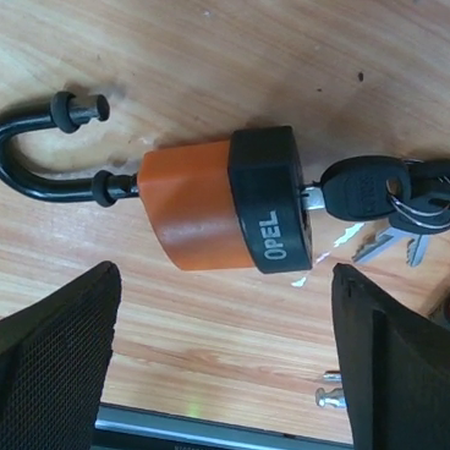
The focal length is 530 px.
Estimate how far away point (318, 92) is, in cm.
13.6
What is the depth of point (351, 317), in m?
0.117
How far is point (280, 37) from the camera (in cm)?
12.4
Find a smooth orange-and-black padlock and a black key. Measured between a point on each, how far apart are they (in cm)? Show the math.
Smooth orange-and-black padlock: at (218, 190), depth: about 13.4 cm
Black key: at (368, 177), depth: about 13.7 cm
Gap across the image: about 3.9 cm
Depth gap = 13.7 - 13.4 = 0.3 cm
Straight-line distance = sqrt(gap across the image^2 + depth gap^2) = sqrt(3.9^2 + 0.3^2) = 3.9 cm
